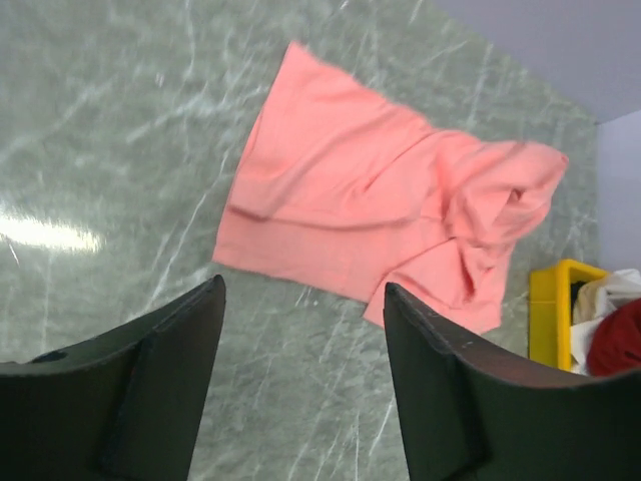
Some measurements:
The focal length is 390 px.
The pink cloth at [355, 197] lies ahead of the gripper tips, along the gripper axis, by 0.240 meters.
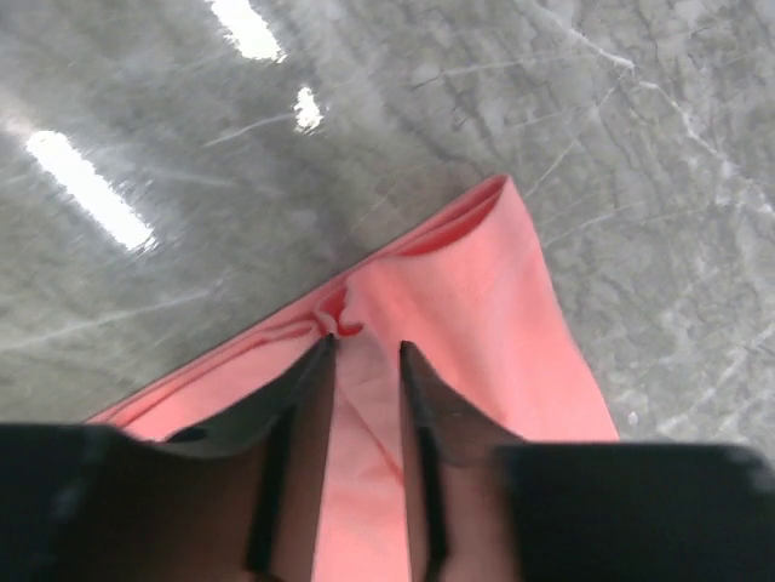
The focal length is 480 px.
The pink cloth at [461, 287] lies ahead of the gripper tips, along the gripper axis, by 0.038 meters.
